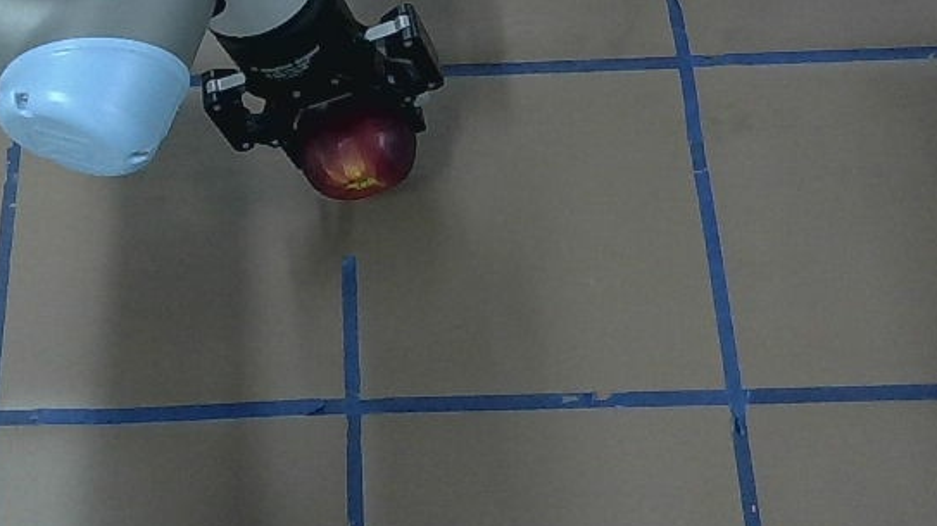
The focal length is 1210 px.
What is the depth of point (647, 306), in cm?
80.1
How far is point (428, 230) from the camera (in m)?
0.83
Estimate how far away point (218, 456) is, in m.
0.77
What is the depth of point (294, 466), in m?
0.77
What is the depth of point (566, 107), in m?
0.87
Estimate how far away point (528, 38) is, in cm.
89.3
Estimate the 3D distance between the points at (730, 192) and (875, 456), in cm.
18.9
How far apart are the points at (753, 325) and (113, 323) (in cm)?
42.7
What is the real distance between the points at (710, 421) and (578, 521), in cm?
10.7
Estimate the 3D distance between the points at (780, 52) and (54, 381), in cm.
56.1
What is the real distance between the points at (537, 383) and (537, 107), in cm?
19.6
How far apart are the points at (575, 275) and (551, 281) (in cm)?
1.7
